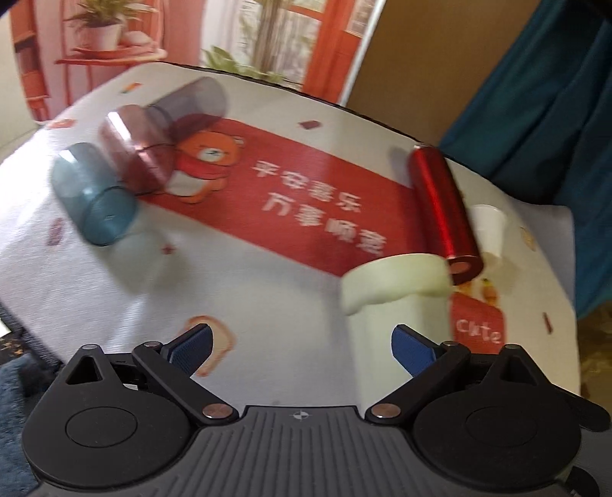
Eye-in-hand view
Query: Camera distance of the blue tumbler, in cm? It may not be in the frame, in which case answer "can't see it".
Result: 17.2 centimetres
